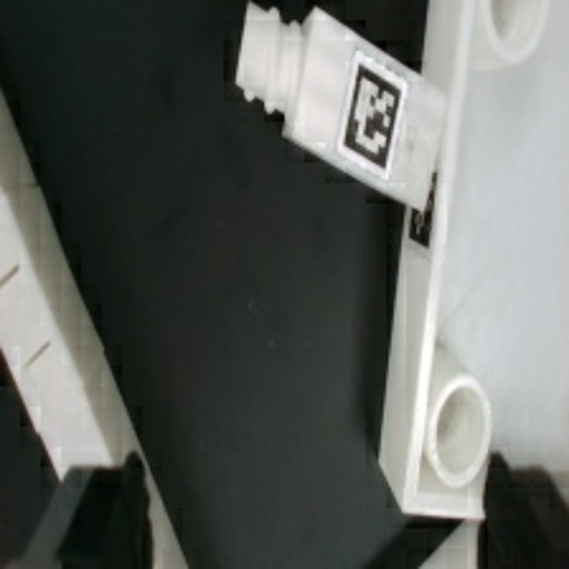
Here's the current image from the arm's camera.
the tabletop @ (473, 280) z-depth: 8.5 in.
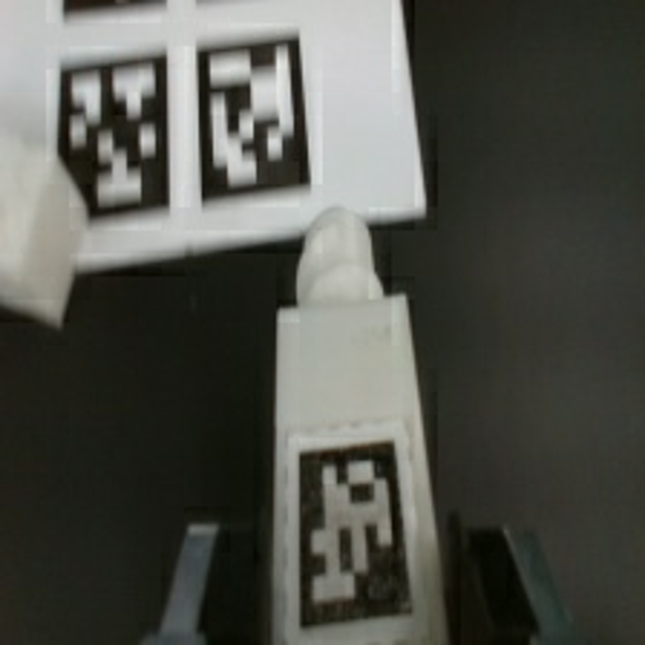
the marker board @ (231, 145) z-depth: 8.0 in.
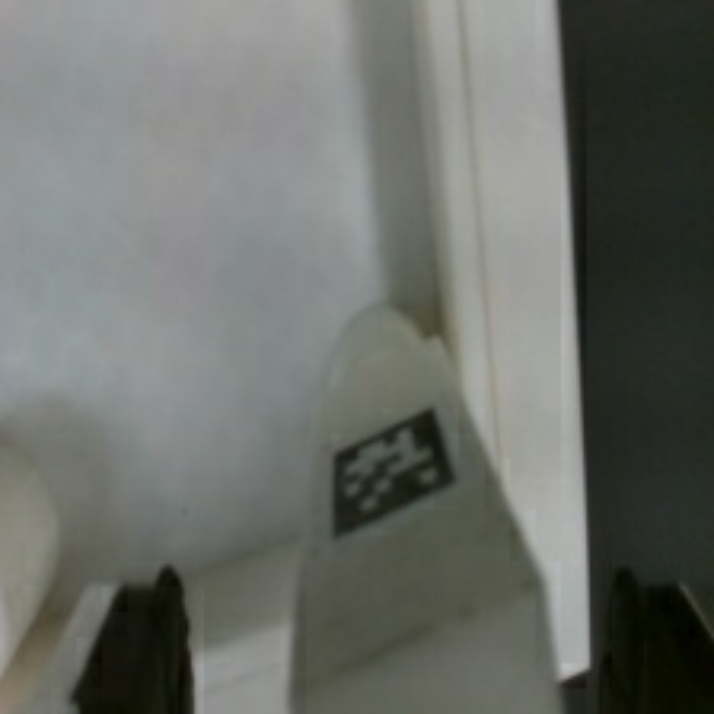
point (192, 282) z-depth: 5.6 in.
